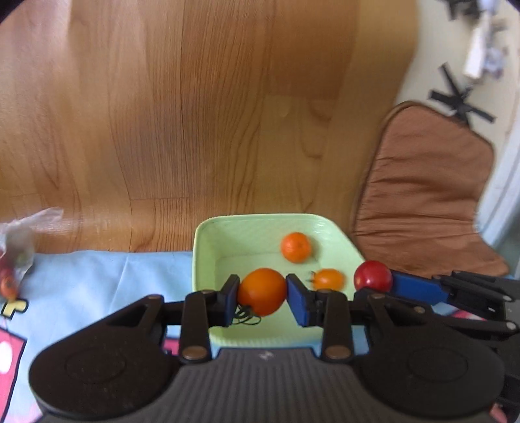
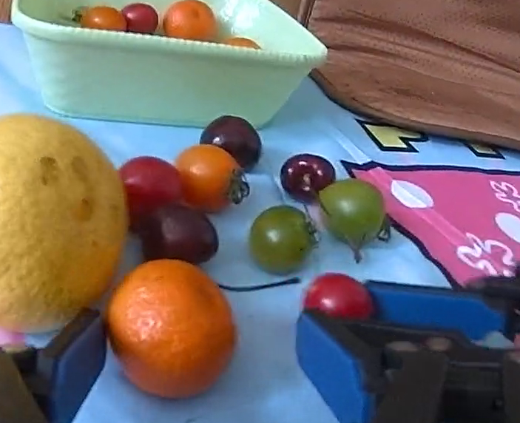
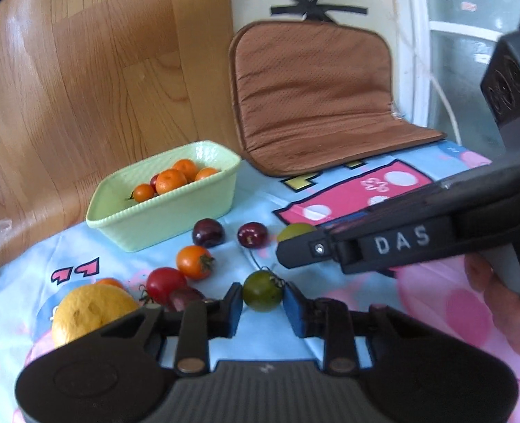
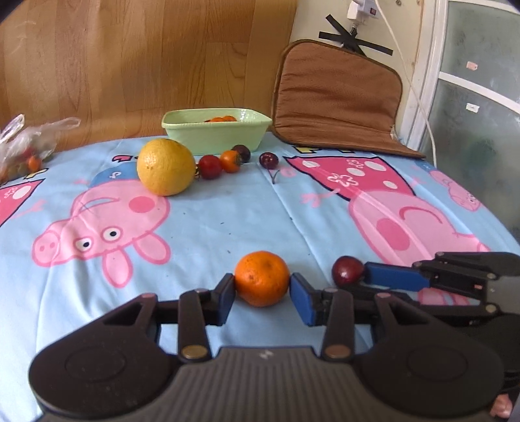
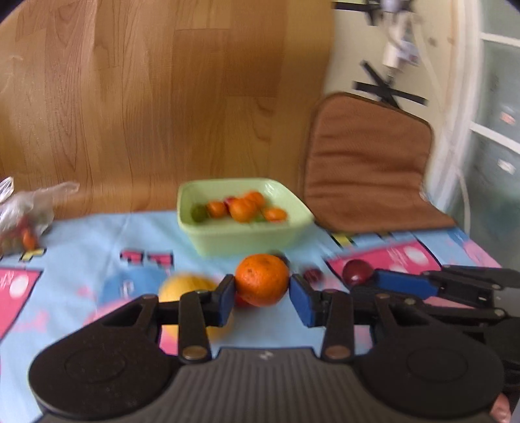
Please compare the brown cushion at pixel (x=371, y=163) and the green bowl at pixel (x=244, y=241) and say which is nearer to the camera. That would be the green bowl.
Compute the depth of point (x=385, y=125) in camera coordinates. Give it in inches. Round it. Close to 17 inches.
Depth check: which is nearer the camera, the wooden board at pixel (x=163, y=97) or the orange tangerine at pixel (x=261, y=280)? The orange tangerine is closer.
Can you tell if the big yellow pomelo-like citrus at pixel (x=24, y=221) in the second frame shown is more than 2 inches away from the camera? Yes
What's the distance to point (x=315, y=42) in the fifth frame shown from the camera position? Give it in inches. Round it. Around 13 inches.
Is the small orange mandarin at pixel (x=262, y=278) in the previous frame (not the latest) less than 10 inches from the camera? Yes
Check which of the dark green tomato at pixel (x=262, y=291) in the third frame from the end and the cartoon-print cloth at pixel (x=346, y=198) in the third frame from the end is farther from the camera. The cartoon-print cloth is more distant.
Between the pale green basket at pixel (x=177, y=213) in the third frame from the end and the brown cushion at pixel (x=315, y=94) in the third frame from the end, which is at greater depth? The brown cushion, it's more distant.
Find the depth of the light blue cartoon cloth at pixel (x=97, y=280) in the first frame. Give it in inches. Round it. 9 inches, roughly.
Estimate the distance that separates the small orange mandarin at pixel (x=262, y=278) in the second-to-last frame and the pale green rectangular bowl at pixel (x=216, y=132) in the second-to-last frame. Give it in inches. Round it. Around 10 inches, point to point.
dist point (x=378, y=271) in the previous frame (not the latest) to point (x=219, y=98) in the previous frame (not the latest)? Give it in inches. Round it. Around 19 inches.
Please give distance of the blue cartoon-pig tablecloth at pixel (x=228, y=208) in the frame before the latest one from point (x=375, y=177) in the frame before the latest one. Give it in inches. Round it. ~9 inches
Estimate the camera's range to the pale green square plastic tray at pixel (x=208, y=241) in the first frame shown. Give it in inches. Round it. I'd estimate 10 inches.
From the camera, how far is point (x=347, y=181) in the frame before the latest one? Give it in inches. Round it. Point (x=347, y=181) in the frame before the latest one sits about 12 inches away.
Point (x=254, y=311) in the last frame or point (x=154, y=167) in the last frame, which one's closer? Point (x=254, y=311) in the last frame sits closer.
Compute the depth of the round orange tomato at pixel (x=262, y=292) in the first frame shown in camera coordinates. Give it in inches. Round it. Maybe 5 inches.
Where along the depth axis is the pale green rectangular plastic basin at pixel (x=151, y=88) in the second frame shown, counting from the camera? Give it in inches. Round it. The pale green rectangular plastic basin at pixel (x=151, y=88) in the second frame shown sits about 10 inches away.
